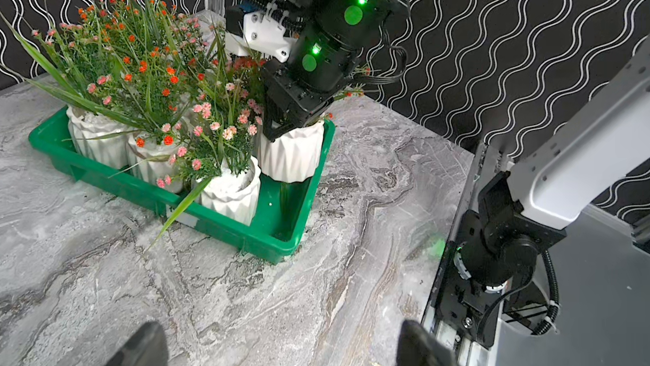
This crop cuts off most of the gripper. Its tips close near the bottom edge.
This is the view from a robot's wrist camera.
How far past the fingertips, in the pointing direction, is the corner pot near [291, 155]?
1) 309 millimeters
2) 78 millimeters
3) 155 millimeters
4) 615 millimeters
1
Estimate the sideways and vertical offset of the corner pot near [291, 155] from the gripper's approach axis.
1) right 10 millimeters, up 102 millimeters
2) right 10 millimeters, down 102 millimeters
2
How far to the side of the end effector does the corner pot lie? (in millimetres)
Right 10 millimeters
